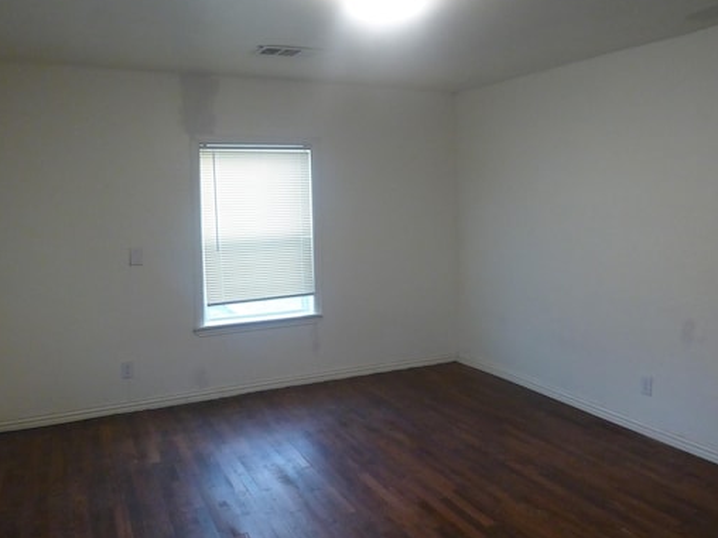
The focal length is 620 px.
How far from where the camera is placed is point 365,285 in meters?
5.31

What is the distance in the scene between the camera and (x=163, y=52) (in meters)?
3.84

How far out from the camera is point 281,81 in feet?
15.8

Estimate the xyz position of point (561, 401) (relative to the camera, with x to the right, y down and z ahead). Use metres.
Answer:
(1.49, 0.98, 4.56)

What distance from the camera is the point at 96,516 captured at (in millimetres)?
3126

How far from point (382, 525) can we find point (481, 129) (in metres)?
3.42

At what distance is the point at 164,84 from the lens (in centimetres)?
448

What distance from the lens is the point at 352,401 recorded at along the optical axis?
185 inches

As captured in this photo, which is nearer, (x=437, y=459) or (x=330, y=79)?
(x=437, y=459)

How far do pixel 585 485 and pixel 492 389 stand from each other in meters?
1.64

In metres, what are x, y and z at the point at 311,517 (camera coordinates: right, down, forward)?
(-0.23, 1.20, 3.06)

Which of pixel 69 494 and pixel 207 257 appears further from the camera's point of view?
pixel 207 257

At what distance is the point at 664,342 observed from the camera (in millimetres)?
3743

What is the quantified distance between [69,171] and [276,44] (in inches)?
67.8

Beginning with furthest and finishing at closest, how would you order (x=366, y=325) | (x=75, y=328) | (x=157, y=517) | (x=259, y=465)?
(x=366, y=325) → (x=75, y=328) → (x=259, y=465) → (x=157, y=517)

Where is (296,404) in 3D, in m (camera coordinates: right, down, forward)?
(-0.46, 1.00, 4.66)

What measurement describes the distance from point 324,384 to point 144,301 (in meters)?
1.55

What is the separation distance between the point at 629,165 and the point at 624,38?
794 mm

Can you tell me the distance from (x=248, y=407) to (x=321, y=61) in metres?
2.52

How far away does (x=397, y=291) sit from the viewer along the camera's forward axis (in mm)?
5442

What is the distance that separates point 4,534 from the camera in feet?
9.74

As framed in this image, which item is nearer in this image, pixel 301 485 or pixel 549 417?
pixel 301 485

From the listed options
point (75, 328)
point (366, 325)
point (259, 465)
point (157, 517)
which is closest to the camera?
point (157, 517)
